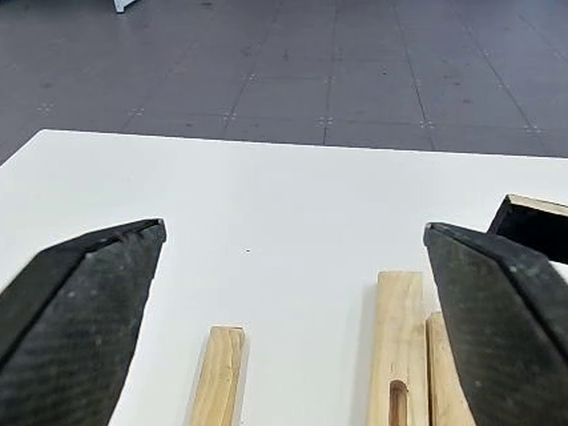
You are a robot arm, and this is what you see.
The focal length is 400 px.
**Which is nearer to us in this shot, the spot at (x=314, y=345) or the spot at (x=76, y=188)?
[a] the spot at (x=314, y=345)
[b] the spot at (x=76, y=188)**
a

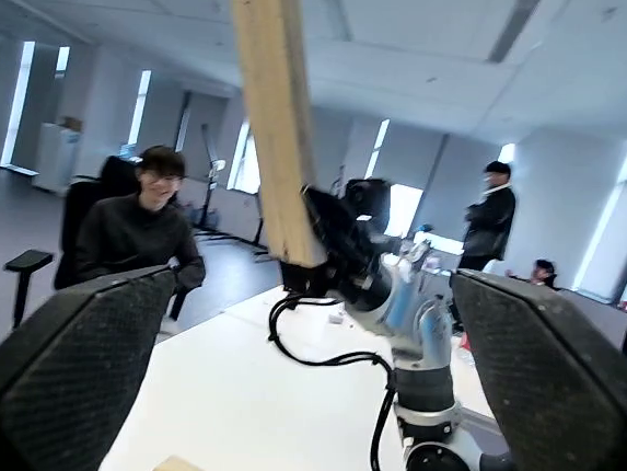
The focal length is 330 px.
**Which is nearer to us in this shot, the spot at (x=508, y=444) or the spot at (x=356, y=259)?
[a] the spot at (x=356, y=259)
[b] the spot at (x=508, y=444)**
b

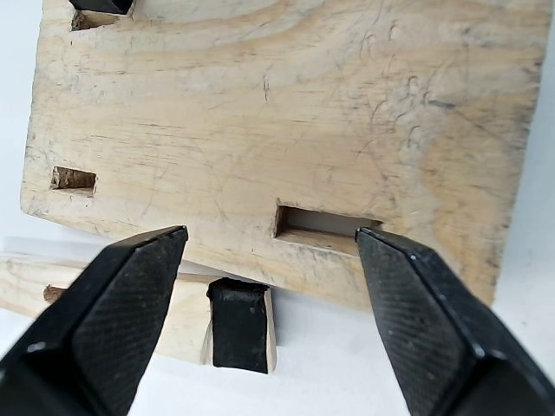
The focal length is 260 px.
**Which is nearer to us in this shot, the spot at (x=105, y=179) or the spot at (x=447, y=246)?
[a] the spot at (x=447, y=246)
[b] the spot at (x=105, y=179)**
a

